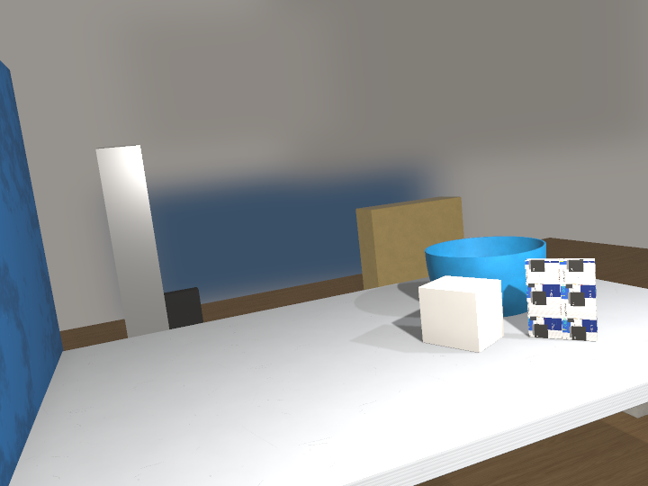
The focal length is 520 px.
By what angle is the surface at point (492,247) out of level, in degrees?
87

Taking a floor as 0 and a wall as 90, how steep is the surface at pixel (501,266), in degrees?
87

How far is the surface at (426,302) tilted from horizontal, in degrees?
90

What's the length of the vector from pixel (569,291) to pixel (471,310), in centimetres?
15

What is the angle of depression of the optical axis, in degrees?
8

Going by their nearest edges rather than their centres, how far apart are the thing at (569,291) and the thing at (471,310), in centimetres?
4

